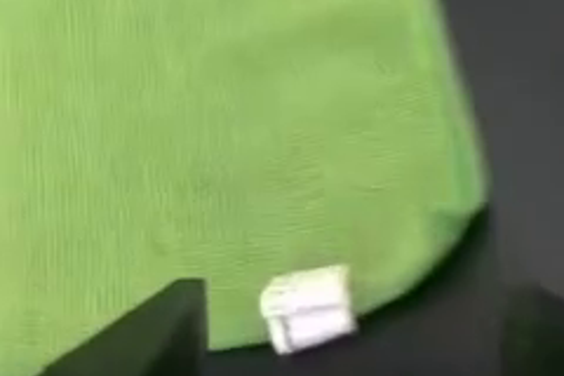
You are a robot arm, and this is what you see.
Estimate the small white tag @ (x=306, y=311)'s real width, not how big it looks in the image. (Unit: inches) 0.9
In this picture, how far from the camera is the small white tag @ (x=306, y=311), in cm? 19.9
